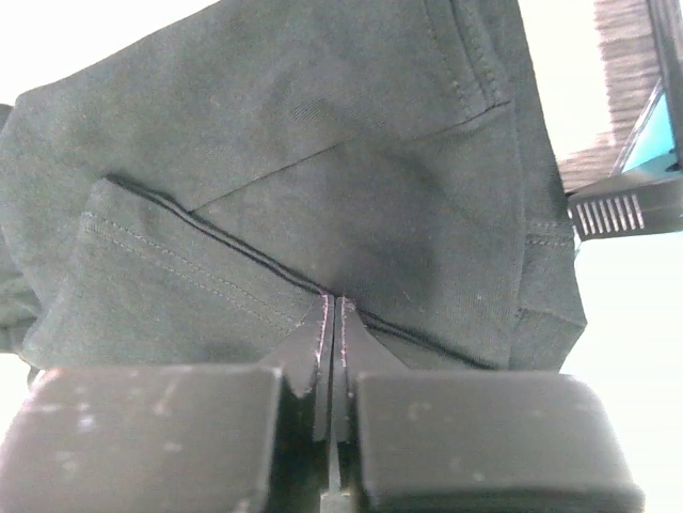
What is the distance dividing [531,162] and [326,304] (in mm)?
76

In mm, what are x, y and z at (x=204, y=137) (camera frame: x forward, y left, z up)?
(142, 47, 40)

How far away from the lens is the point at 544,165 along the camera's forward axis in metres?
0.123

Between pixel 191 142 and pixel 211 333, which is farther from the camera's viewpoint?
pixel 211 333

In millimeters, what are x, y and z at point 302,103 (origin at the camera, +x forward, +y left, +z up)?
(131, 13, 48)

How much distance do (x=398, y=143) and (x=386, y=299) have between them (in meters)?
0.053

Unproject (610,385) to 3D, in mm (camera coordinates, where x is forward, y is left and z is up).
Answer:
(145, -94, -45)

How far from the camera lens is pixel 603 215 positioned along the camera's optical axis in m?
0.104

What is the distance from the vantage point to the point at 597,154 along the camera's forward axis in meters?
0.124

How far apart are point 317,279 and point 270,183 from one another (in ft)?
0.124

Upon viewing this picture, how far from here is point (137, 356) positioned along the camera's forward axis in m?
0.173

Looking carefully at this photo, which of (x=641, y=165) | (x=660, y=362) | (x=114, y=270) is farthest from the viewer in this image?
(x=114, y=270)

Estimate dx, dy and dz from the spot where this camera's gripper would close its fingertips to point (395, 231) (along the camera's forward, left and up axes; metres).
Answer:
(-0.011, -0.020, 0.026)

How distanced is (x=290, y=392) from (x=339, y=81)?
106 mm

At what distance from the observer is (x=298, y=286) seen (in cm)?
15.3

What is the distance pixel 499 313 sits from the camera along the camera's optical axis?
0.446 ft

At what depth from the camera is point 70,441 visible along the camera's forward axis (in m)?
0.031

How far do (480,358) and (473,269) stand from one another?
33 millimetres

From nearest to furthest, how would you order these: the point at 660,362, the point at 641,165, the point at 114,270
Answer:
the point at 641,165
the point at 660,362
the point at 114,270

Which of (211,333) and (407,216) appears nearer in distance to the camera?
(407,216)

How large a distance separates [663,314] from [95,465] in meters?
0.159

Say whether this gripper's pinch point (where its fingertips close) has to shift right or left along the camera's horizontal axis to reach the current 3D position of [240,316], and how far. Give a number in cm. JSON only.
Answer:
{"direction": "left", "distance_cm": 3.7}

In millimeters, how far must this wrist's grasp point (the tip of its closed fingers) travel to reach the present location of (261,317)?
31

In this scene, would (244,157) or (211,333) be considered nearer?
(244,157)

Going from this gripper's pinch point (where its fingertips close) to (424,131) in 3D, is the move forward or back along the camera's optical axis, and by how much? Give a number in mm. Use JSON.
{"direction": "back", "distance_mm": 26}

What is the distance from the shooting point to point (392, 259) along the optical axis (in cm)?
14.2

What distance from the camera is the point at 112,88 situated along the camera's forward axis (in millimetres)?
136
